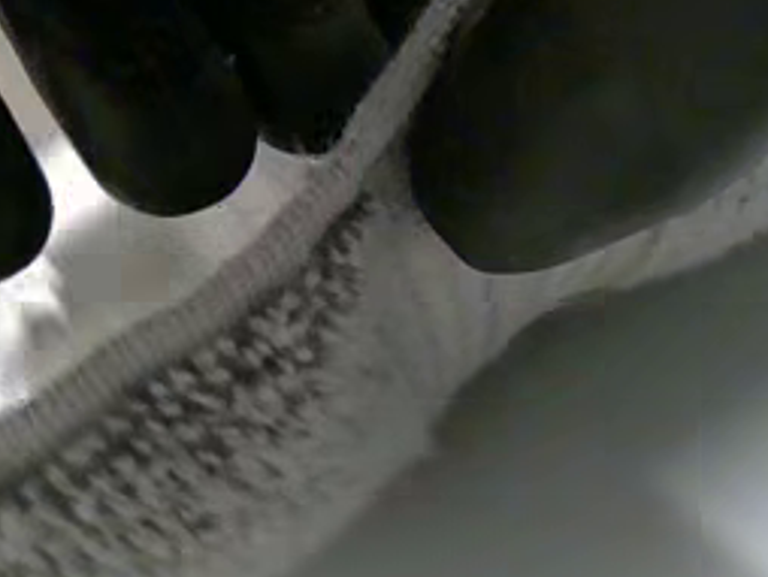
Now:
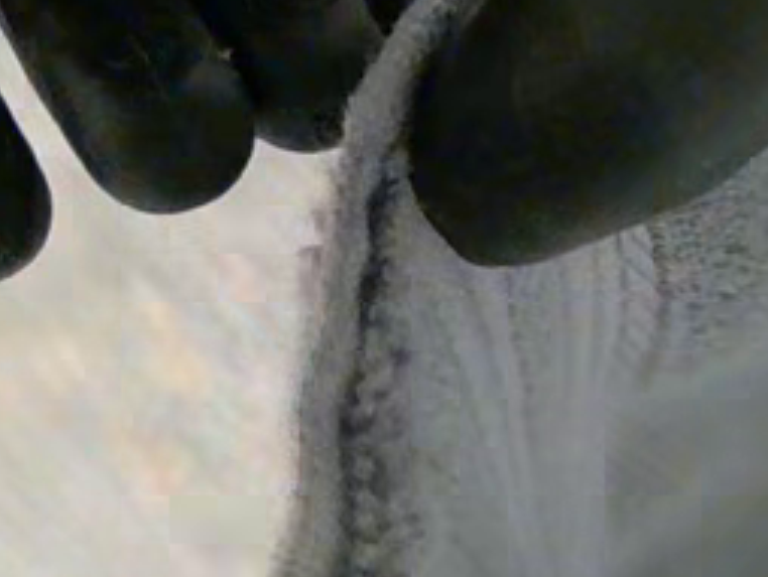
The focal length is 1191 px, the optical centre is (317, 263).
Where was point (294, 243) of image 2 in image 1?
out of view
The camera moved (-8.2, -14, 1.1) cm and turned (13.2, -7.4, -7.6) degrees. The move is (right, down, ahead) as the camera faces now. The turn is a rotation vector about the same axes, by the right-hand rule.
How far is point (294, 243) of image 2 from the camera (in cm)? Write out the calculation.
Match in image 1: out of view, so can't triangulate
Depth ≈ 62.9 cm
